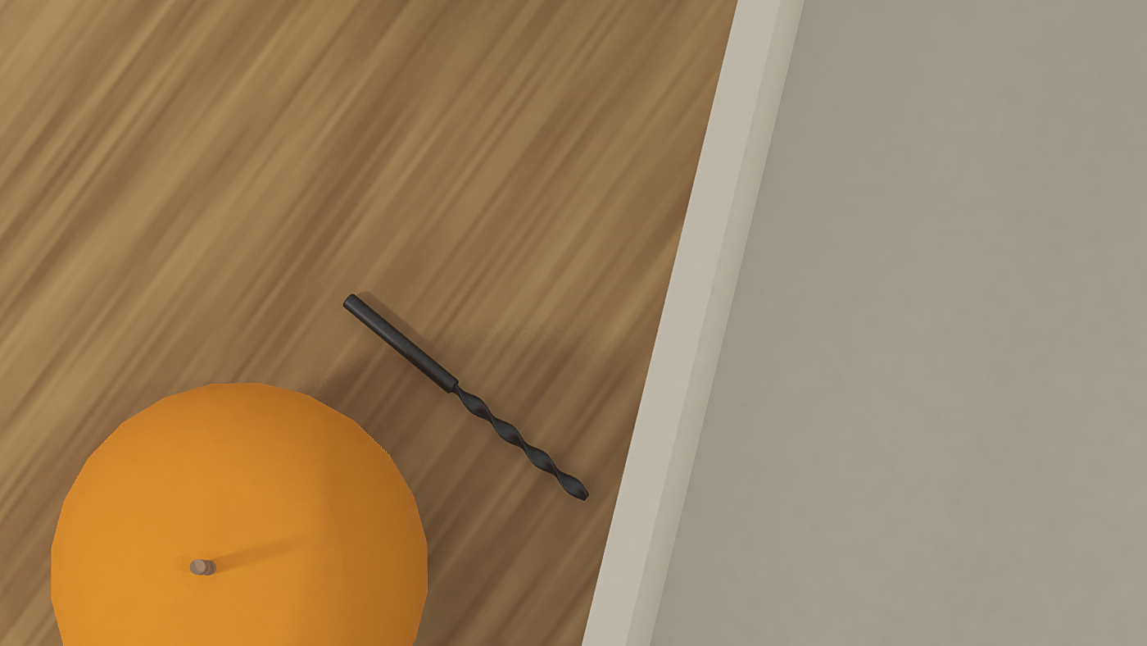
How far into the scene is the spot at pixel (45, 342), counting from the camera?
51.6cm

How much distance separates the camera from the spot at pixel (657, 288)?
51.2cm

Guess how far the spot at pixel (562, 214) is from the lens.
51.4cm

